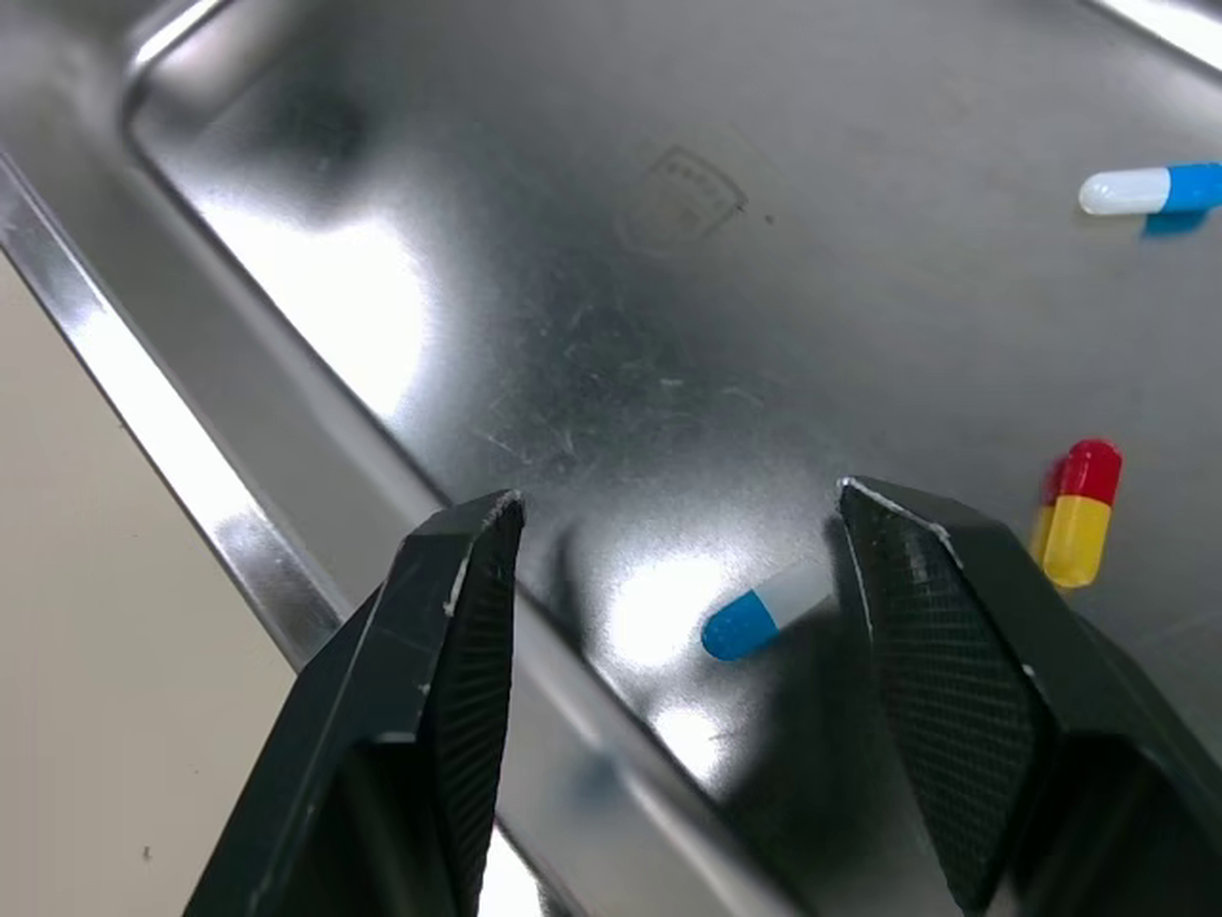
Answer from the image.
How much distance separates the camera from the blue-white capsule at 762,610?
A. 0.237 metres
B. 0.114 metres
B
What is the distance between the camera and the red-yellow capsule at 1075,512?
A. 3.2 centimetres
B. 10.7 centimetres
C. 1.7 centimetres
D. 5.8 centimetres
B
